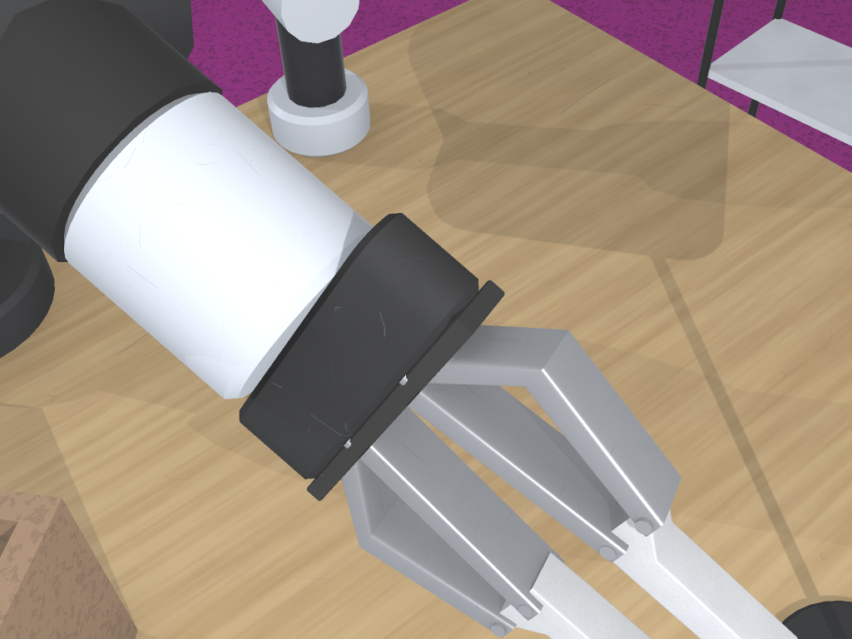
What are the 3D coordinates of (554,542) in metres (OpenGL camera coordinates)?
(0.065, -0.113, -0.499)

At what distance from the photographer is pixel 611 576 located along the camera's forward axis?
486 millimetres

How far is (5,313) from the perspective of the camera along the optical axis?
0.57 m

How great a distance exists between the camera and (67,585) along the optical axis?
1.304ft

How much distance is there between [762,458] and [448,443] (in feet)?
0.56

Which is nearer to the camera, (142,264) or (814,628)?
(142,264)

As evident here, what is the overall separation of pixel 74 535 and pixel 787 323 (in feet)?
1.37

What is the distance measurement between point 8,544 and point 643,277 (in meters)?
0.40

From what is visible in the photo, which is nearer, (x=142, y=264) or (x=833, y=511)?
(x=142, y=264)

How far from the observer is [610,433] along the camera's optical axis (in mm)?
252

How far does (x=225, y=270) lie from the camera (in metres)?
0.25

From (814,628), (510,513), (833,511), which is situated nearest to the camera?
(510,513)

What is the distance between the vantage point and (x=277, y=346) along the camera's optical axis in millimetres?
268

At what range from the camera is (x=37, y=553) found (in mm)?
370

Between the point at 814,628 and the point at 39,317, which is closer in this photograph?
the point at 814,628

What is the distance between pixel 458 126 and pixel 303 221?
488 millimetres

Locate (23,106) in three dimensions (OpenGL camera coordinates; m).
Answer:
(-0.104, 0.055, -0.253)

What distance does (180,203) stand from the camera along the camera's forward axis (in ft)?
0.83

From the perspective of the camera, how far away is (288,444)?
0.976 ft

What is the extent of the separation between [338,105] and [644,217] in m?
0.23

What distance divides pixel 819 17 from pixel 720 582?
8.408ft

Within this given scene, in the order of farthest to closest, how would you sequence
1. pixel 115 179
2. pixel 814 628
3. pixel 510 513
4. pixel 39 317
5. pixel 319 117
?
1. pixel 319 117
2. pixel 39 317
3. pixel 814 628
4. pixel 510 513
5. pixel 115 179

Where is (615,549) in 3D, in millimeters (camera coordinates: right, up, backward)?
(50, -61, -261)
